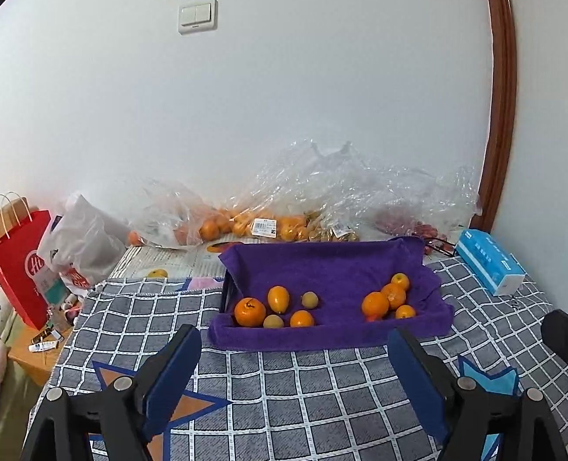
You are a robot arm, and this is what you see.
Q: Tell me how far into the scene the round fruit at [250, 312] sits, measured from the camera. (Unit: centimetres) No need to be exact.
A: 34 cm
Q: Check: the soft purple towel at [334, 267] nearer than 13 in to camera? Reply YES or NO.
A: NO
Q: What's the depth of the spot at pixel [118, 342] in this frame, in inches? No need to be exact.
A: 12 in
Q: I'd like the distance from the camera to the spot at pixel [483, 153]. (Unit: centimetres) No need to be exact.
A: 61 cm
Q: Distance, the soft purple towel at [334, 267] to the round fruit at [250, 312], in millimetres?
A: 202 mm
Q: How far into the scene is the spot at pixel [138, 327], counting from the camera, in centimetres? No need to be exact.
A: 35 cm
